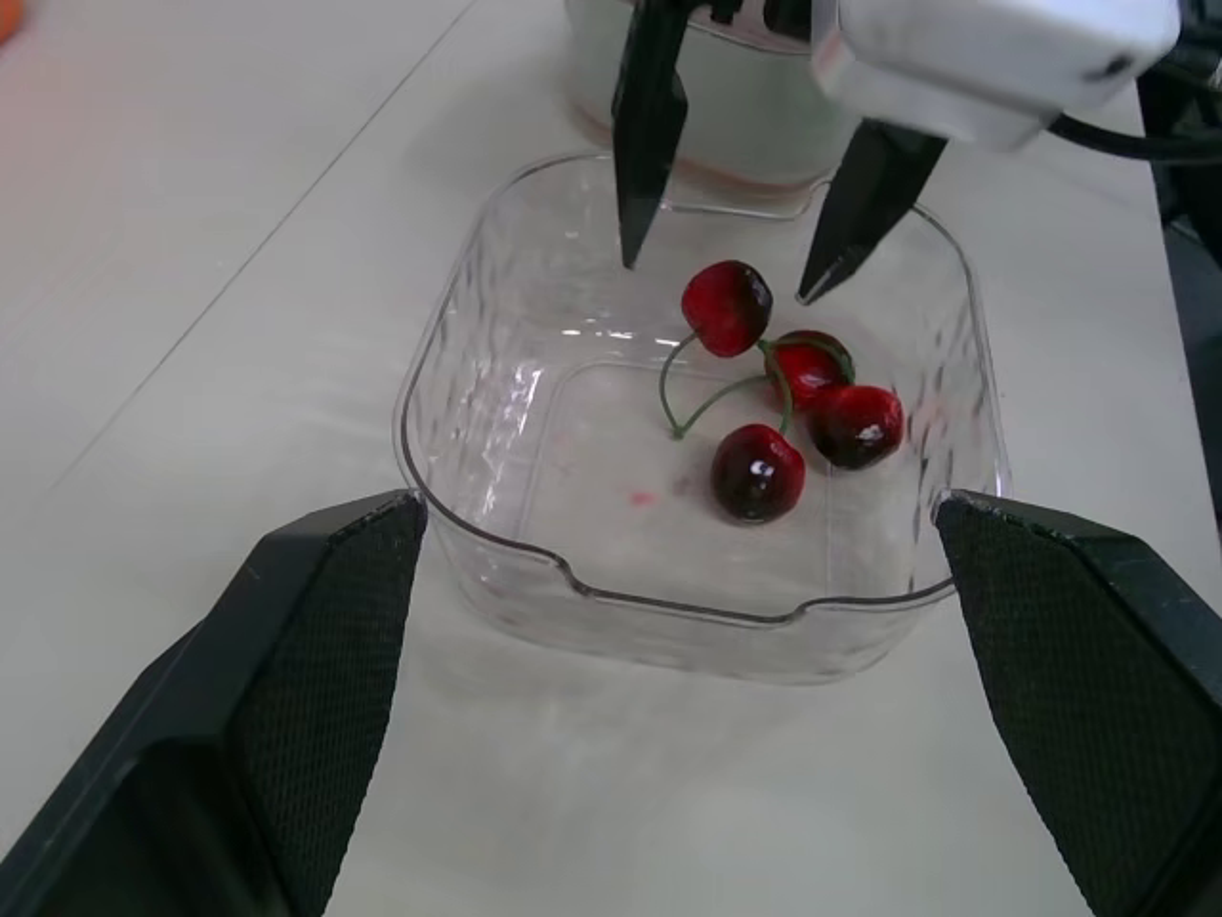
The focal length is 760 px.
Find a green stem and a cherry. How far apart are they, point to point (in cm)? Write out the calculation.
Green stem: pixel (766, 348), depth: about 27.8 cm
Cherry: pixel (757, 476), depth: about 23.9 cm
Gap in the image plane: about 4.7 cm
Depth gap = 27.8 - 23.9 = 3.9 cm
Total distance = sqrt(gap in the image plane^2 + depth gap^2) = sqrt(4.7^2 + 3.9^2) = 6.1 cm
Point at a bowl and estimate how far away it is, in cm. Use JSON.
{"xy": [583, 533], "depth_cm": 25.2}
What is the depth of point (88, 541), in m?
0.240
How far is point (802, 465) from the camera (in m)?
0.248
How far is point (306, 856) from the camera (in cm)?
6.5
